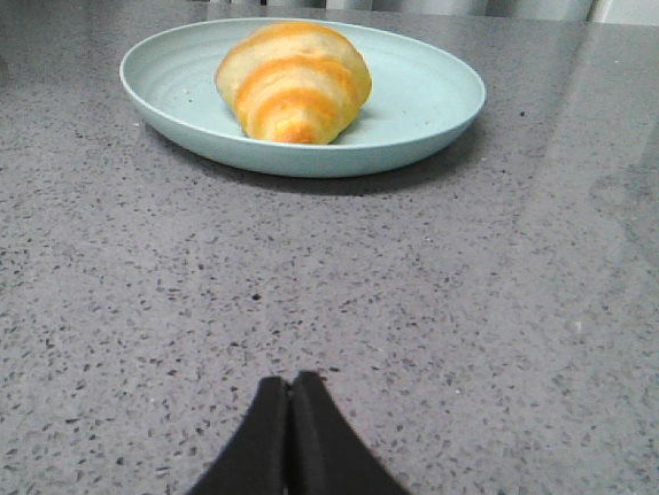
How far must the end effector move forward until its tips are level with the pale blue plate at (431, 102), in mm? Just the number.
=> 260
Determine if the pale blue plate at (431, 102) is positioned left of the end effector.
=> No
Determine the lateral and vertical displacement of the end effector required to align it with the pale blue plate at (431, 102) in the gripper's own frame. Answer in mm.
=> 86 right; 42 up
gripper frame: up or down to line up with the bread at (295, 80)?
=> up
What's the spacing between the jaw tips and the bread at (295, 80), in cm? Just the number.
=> 20.0
